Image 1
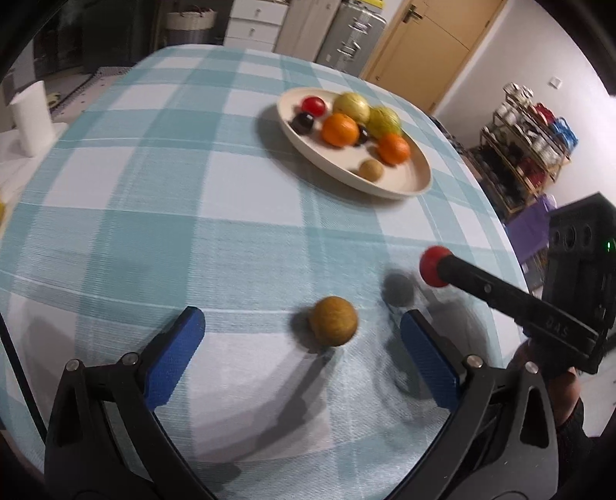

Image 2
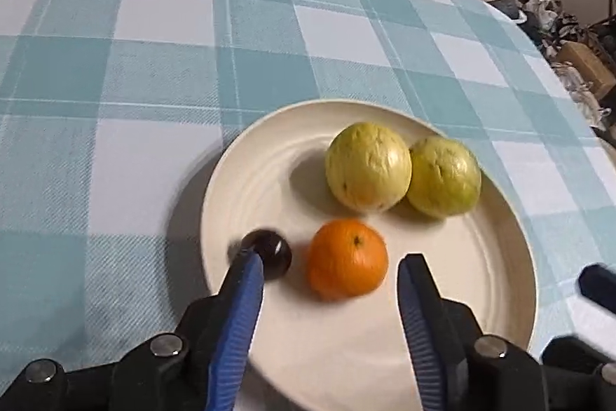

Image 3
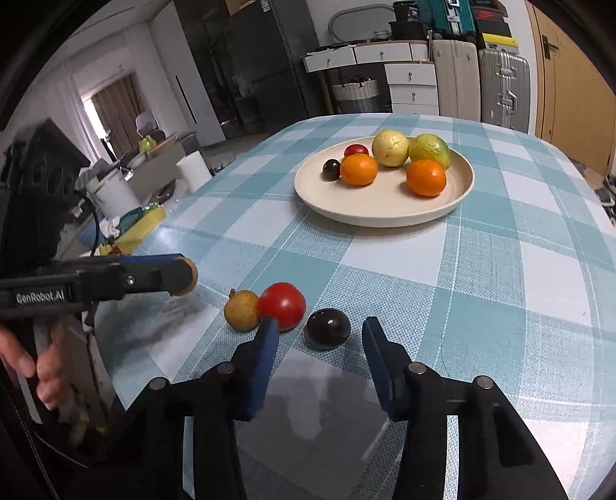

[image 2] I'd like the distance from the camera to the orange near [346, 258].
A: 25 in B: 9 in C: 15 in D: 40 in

B

